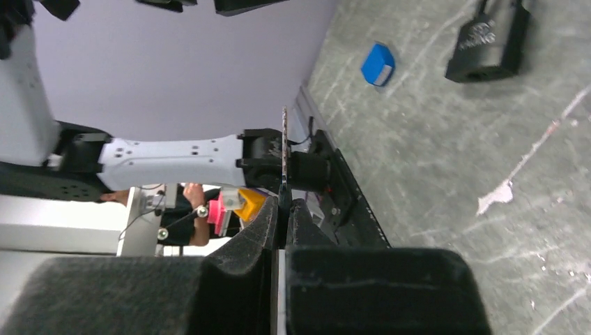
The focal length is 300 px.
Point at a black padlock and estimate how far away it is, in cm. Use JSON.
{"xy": [485, 61], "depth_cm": 23.0}
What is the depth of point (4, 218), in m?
2.685
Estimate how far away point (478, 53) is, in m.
0.236
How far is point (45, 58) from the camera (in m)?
0.585
